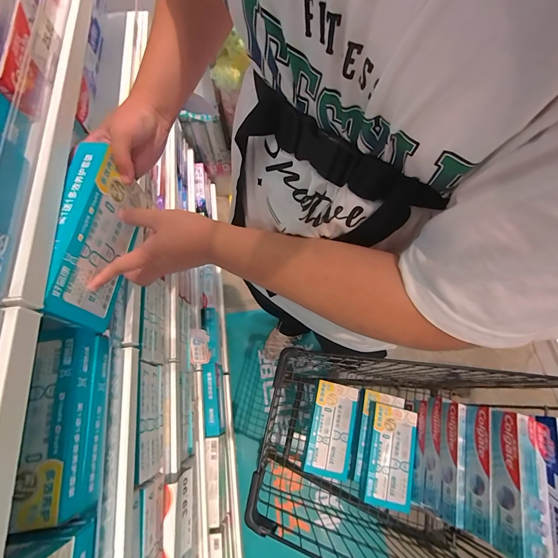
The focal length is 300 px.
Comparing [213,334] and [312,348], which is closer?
[213,334]

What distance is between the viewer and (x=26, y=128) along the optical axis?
33.8 cm

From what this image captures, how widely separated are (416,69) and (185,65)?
368mm

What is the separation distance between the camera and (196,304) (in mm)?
1009

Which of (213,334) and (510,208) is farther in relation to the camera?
(213,334)

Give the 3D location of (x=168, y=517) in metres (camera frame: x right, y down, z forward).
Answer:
(-0.199, 0.432, 0.541)

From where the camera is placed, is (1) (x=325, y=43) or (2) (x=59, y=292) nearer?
(1) (x=325, y=43)

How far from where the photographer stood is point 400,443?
0.755 metres

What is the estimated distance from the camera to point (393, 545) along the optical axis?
64.5 cm

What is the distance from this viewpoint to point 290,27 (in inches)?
8.16

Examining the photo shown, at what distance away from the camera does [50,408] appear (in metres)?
0.369

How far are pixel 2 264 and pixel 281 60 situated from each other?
301 mm

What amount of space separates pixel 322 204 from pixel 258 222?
3.96 inches

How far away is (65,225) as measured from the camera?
338 millimetres

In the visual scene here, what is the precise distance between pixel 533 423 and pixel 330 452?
1.428ft

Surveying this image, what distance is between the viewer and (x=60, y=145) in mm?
355

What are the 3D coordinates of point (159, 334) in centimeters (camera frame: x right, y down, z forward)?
(-26.1, 12.1, 65.6)

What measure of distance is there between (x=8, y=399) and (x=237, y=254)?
0.232 metres

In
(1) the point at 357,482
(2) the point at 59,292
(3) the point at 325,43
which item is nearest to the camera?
(3) the point at 325,43

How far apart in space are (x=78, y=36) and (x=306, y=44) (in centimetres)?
41.3

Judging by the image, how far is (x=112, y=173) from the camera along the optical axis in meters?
0.395

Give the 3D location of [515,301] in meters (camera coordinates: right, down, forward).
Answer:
(0.149, 0.014, 0.188)

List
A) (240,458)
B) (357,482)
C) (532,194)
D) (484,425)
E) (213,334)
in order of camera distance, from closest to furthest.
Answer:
(532,194) < (484,425) < (357,482) < (213,334) < (240,458)
